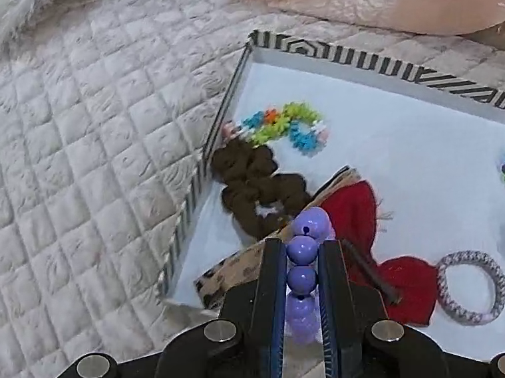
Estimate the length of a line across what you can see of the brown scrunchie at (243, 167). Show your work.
Physical size ≈ 4.6 cm
Edge pixels: (225, 208), (276, 166)
Size in the image = √((276 − 225)² + (208 − 166)²) = 66 px
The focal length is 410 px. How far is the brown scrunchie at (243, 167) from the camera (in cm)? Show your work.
Depth = focal length × physical size / size in the image = 410 × 4.6 / 66 = 28.6 cm
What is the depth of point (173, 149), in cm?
30.8
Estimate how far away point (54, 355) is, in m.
0.215
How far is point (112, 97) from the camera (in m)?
0.330
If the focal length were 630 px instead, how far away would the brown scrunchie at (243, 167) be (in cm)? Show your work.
Depth = focal length × physical size / size in the image = 630 × 4.6 / 66 = 43.9 cm
